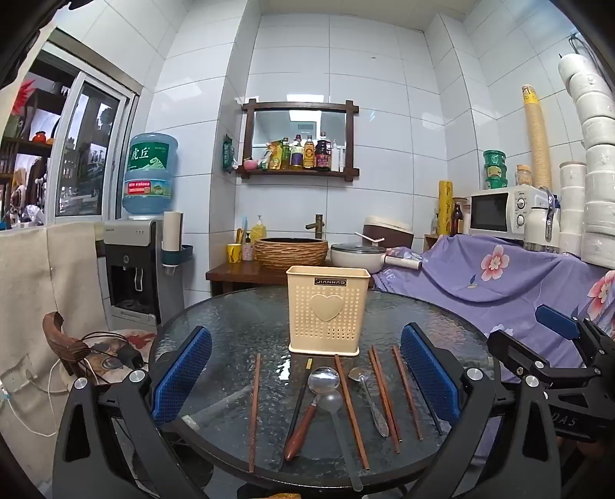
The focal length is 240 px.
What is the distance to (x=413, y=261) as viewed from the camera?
99.2cm

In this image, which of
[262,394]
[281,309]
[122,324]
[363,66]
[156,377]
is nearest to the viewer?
[156,377]

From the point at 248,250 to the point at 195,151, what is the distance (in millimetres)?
655

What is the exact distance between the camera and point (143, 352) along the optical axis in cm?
49.4

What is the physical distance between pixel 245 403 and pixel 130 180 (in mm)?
1046

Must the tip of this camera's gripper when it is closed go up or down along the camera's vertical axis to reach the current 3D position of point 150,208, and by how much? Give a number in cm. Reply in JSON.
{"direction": "up", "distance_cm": 26.3}

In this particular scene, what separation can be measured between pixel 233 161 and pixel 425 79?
1640 mm

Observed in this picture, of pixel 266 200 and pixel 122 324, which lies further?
pixel 266 200

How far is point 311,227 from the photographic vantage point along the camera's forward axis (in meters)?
1.36

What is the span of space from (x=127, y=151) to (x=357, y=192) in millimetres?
1427

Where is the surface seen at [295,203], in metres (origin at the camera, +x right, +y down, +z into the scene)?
(-0.078, -0.351, 1.476)

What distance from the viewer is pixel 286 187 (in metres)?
1.46

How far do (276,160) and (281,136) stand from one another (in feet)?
0.73

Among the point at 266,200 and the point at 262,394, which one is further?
the point at 266,200

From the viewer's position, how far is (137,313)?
855mm

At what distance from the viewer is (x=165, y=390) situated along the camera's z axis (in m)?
0.07

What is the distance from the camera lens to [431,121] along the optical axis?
137.3 centimetres

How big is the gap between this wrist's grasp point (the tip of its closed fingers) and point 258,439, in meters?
0.20

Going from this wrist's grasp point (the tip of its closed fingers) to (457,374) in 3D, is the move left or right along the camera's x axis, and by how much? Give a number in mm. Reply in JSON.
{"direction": "right", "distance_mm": 59}

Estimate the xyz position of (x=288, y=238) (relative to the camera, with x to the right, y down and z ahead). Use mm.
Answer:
(-114, -118, 1403)

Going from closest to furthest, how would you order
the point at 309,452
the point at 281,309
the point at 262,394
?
1. the point at 309,452
2. the point at 262,394
3. the point at 281,309

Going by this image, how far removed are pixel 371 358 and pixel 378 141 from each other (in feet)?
4.78

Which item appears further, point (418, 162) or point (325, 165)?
point (418, 162)

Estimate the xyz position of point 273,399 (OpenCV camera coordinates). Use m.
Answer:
(-0.047, 0.199, 0.287)

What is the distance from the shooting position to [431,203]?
1.47m

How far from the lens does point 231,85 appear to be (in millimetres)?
1079

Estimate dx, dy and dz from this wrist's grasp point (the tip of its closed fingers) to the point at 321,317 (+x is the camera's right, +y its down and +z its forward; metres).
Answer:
(0.026, 0.069, 0.275)
